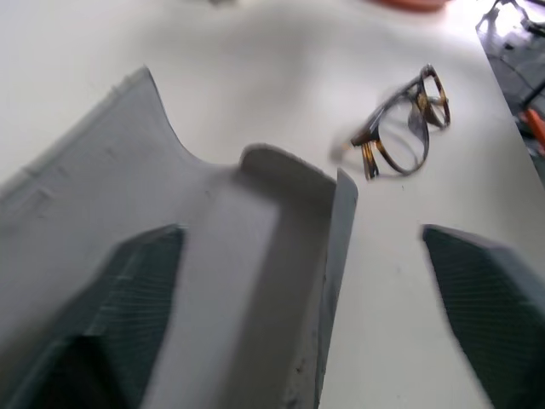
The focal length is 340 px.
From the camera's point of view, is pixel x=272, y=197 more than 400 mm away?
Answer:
No.
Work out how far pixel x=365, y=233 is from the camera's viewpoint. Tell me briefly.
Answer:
Roughly 168 mm.
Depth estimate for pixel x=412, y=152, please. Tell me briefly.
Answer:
About 223 mm.
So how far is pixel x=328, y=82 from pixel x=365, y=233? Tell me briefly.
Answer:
Straight line: 133 mm.
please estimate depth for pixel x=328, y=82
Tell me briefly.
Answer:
About 247 mm from the camera.
